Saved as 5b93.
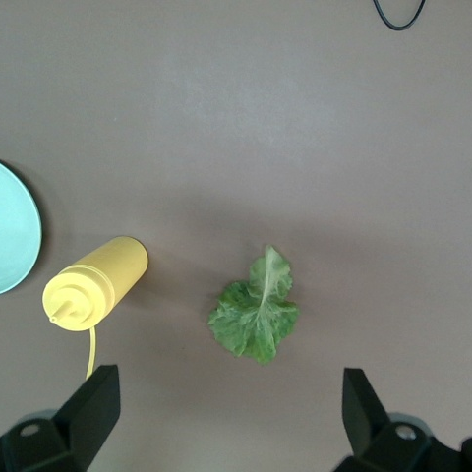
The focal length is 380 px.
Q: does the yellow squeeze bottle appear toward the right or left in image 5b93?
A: Left.
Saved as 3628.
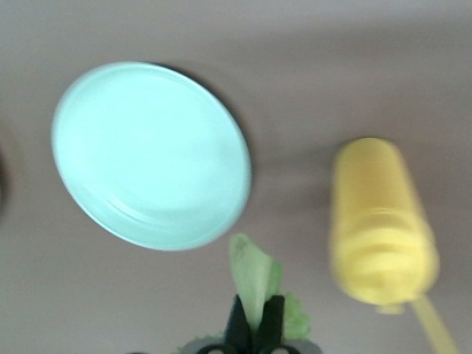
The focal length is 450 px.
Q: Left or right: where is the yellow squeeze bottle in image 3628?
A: Right.
